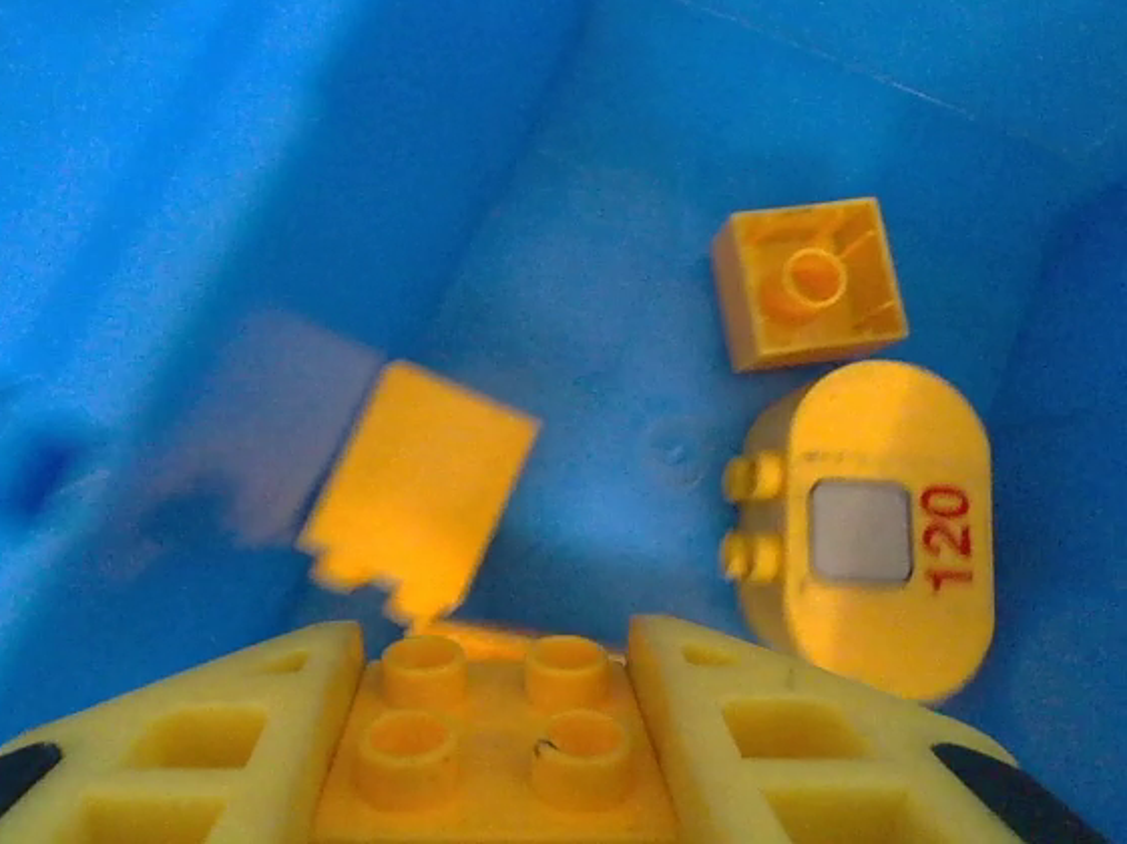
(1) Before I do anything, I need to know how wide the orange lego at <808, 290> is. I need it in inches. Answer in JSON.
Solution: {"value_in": 1.4}
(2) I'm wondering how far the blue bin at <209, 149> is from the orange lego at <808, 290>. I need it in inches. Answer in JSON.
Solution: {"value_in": 5.3}
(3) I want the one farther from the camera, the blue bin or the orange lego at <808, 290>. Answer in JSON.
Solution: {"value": "orange lego"}
